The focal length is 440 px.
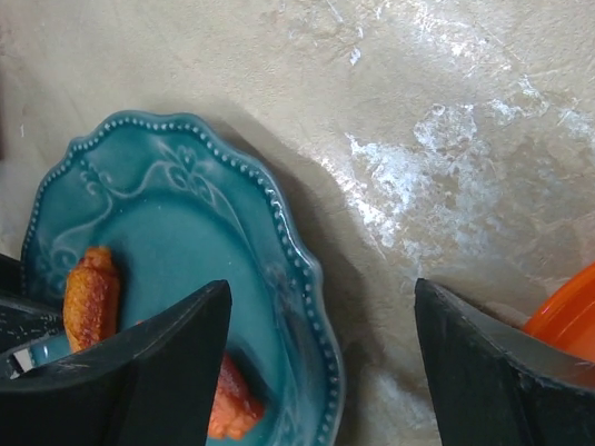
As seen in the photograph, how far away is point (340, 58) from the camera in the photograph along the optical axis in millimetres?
160

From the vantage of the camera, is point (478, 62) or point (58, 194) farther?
point (58, 194)

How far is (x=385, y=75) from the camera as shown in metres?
0.151

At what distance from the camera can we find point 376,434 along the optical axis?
16.3 centimetres

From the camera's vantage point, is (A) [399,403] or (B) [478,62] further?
(A) [399,403]

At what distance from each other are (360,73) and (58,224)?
0.178m

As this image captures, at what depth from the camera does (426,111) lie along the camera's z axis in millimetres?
144

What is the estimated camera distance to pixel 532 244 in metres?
0.129

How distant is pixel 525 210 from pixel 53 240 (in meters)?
0.229

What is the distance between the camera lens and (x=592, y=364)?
73mm

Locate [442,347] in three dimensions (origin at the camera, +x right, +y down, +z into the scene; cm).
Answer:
(3.8, 3.3, 11.1)

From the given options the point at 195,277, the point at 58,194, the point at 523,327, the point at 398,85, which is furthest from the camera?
the point at 58,194

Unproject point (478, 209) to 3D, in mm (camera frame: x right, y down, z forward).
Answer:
(58, -4, 137)

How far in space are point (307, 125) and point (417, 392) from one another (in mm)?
107

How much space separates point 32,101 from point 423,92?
24.1 centimetres

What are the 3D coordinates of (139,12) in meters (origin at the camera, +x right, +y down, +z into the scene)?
(-0.076, -0.101, 0.217)

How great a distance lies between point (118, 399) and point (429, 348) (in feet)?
0.286

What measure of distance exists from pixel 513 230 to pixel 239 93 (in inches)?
4.74

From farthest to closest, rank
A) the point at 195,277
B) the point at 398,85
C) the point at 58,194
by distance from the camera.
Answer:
the point at 58,194 > the point at 195,277 > the point at 398,85

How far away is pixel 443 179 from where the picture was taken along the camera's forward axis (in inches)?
5.62

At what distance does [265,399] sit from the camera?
6.97 inches

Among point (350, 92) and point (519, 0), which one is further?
point (350, 92)

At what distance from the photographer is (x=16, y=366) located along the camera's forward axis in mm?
308
